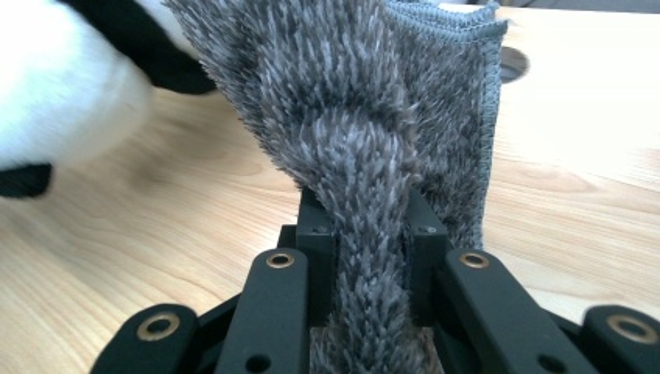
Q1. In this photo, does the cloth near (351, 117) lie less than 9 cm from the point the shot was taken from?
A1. Yes

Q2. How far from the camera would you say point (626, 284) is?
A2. 16.9 cm

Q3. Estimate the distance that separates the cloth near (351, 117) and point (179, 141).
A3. 28.4 cm

